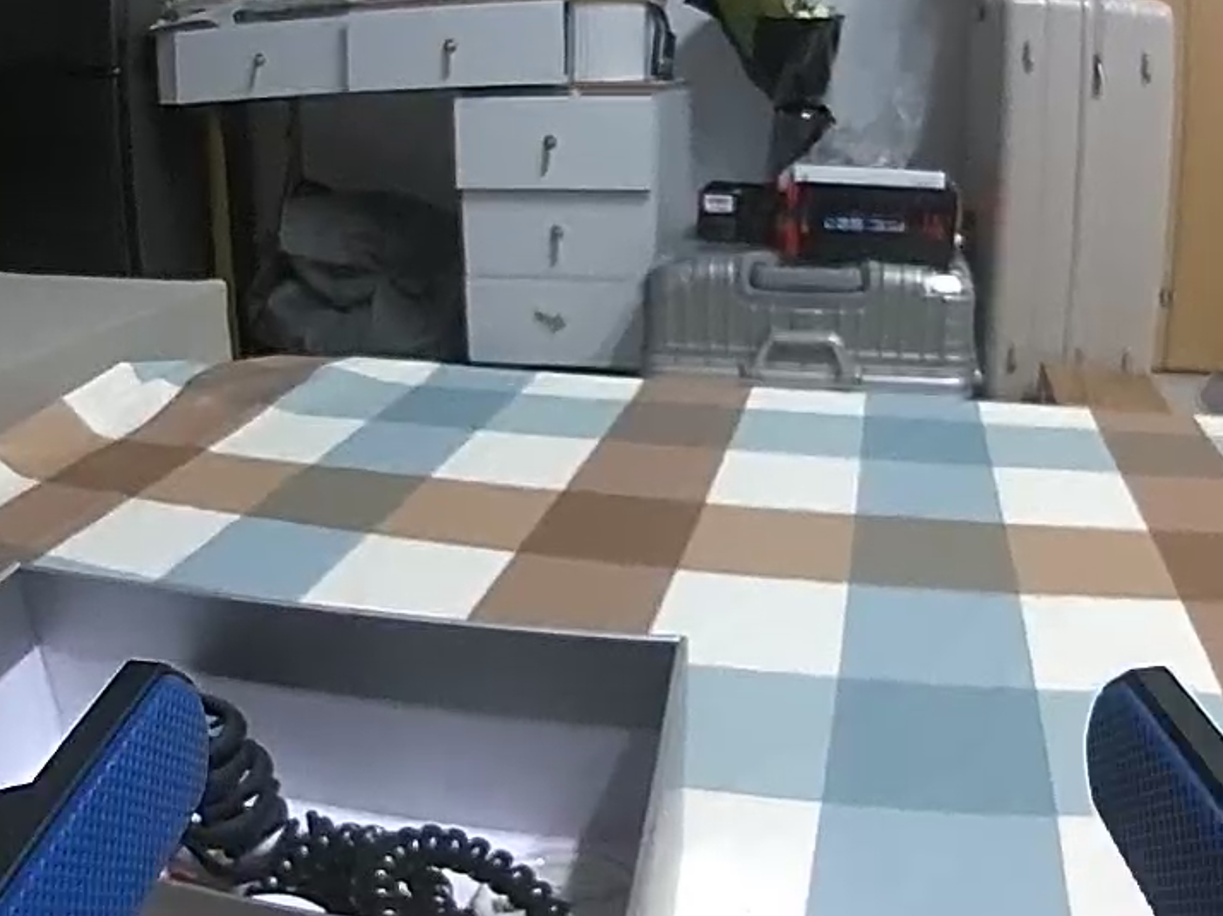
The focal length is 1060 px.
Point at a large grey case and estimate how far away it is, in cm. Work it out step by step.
Pixel: (732, 312)
Opposite edges: (647, 308), (975, 329)
Size in pixels = sqrt((975 - 647)^2 + (329 - 308)^2) = 329 px
Actual size ≈ 46.0 cm
Depth = focal length * actual size / size in pixels = 1060 * 46.0 / 329 = 148.2 cm
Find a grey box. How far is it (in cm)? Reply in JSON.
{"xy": [514, 737], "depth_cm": 23.6}
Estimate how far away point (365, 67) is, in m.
1.690
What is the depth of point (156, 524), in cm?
41.6
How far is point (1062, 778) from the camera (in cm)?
26.1
